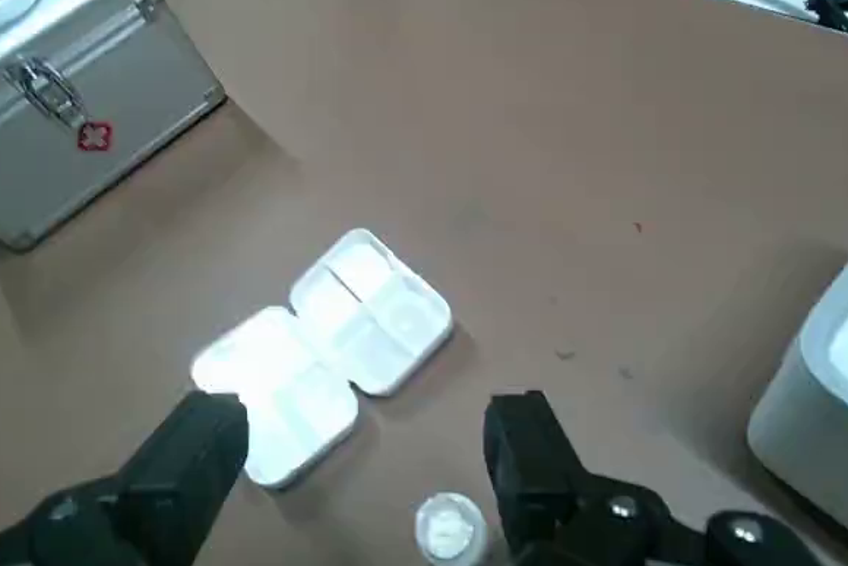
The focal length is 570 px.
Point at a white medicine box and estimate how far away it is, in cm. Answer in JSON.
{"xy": [323, 354], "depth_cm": 36.5}
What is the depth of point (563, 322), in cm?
35.0
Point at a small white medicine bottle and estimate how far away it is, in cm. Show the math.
Pixel: (446, 530)
Opposite edges: (415, 531), (489, 531)
Apparent size = 489 - 415 = 74 px
Physical size: about 3.4 cm
Depth = focal length * physical size / apparent size = 570 * 3.4 / 74 = 26.2 cm
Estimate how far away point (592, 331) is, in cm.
34.2
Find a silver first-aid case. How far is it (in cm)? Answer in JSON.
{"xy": [56, 89], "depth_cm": 46.3}
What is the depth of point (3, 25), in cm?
45.1
